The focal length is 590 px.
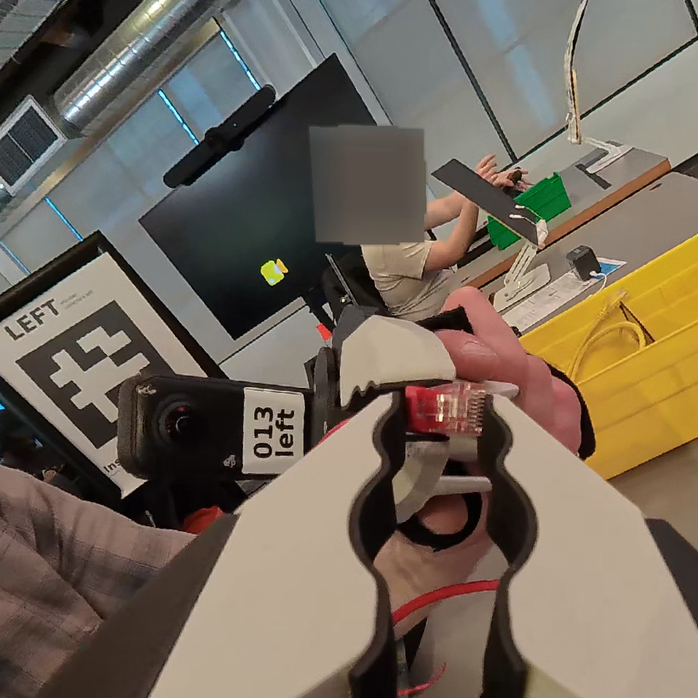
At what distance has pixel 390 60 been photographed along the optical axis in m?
5.01

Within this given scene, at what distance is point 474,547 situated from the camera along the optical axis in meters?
0.27

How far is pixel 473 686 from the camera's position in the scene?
14.61 inches

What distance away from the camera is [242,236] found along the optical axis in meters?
4.16

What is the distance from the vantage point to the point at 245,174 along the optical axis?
402.5cm

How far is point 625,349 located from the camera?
0.61 meters

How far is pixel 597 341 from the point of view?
626mm

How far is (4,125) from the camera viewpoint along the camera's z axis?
491.7cm
